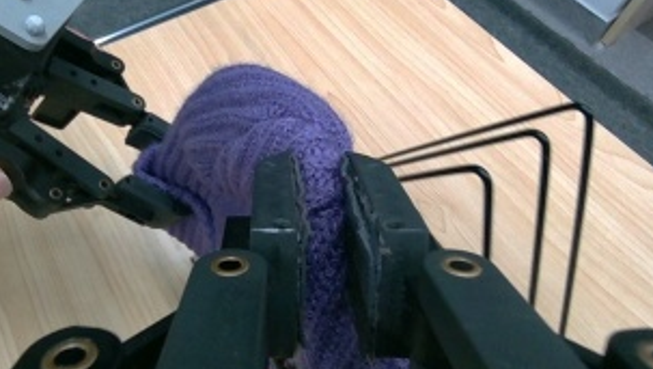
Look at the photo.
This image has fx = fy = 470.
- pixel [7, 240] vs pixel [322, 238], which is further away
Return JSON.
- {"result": "pixel [7, 240]"}
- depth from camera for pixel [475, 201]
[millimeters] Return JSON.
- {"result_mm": 376}
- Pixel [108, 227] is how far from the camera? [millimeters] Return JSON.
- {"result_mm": 338}
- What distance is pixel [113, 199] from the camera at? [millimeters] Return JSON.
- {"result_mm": 208}
